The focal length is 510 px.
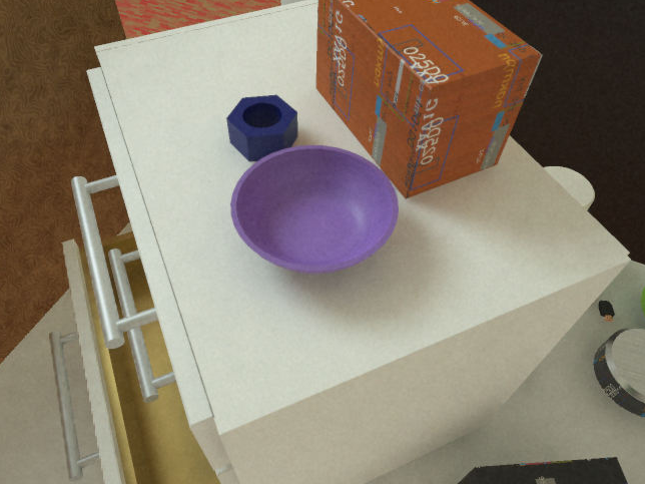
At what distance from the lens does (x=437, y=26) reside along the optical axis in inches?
10.74

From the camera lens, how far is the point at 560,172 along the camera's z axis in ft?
1.842

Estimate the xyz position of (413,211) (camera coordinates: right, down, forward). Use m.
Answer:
(0.052, -0.018, 0.295)

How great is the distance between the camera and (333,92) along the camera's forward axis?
0.339 metres

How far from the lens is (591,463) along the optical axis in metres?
0.413

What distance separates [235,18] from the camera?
41.9cm

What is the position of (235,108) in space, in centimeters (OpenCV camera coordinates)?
(-5.5, -8.4, 31.6)

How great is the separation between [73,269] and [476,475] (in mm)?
407

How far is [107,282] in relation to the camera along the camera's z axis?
31.2cm

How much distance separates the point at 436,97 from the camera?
0.245 m

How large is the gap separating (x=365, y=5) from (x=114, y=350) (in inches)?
15.04

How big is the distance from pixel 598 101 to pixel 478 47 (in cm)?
73.2

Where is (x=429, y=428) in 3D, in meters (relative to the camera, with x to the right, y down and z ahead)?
(0.082, 0.143, 0.394)

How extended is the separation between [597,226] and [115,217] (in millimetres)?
762

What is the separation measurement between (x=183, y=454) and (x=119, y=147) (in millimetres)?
286

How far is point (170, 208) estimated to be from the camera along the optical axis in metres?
0.291

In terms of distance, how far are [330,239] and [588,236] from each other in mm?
144

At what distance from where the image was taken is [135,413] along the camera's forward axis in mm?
480
